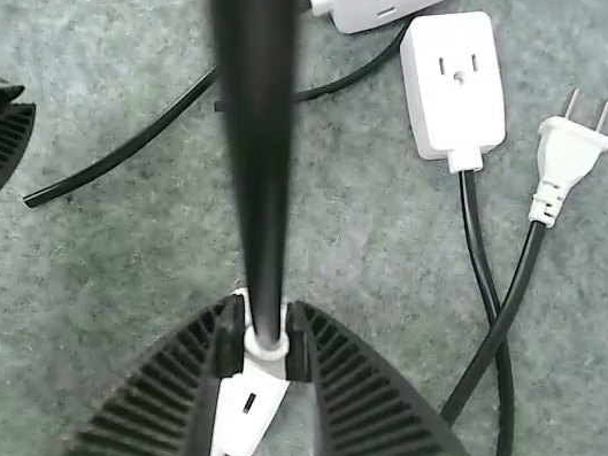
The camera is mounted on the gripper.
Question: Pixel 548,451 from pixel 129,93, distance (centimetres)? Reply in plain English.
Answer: Straight line: 21.7 cm.

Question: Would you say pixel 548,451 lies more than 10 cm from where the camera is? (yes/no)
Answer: yes

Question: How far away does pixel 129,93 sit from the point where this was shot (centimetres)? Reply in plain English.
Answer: About 22.2 cm.

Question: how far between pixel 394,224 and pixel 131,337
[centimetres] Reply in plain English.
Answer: Around 11.3 cm.

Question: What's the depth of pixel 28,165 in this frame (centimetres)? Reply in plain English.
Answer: Roughly 20.9 cm.

